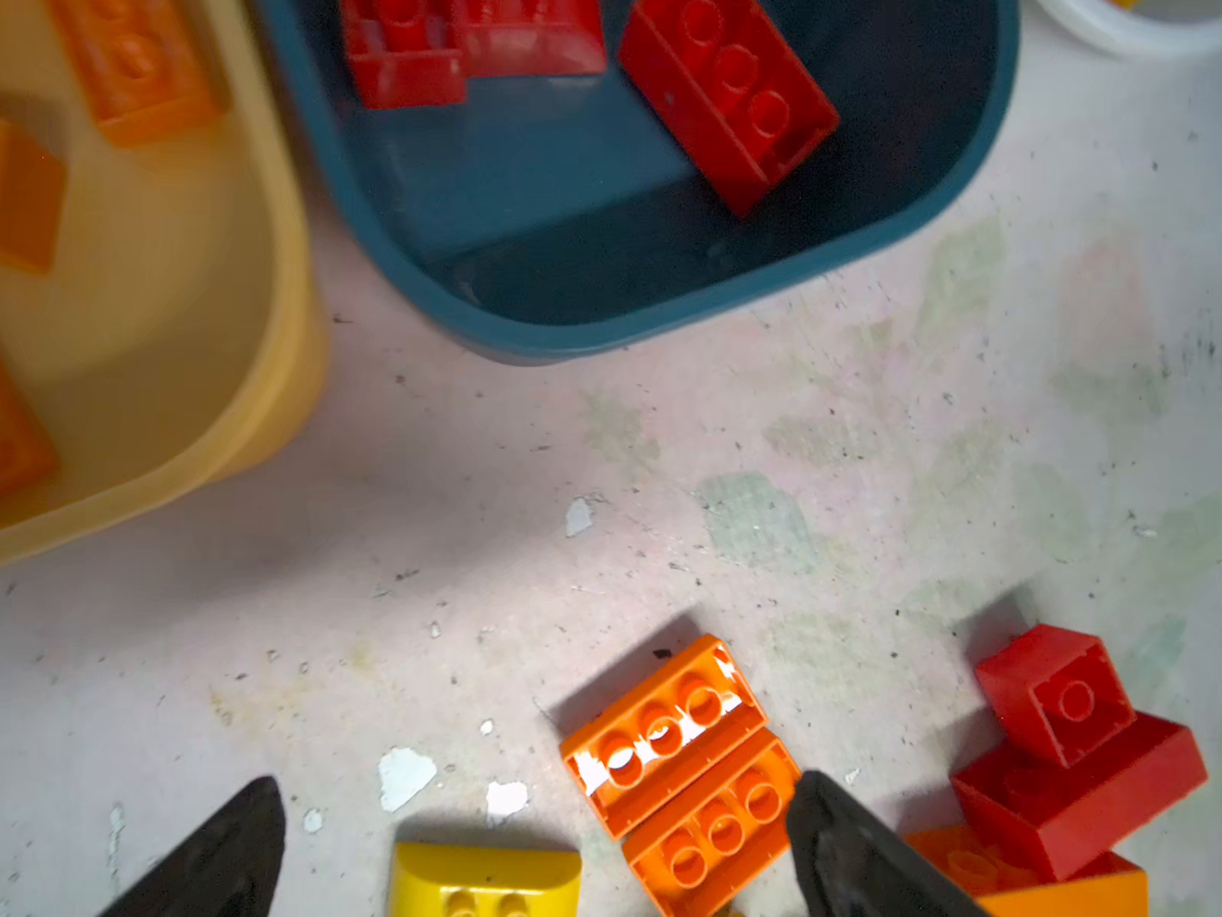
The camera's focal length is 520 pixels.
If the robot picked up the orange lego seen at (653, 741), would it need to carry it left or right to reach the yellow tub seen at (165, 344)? Left.
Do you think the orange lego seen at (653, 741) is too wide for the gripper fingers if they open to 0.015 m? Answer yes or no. Yes.
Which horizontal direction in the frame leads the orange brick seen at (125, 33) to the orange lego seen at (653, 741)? Right.
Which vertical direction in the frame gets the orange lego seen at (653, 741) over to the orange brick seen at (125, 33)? Up.
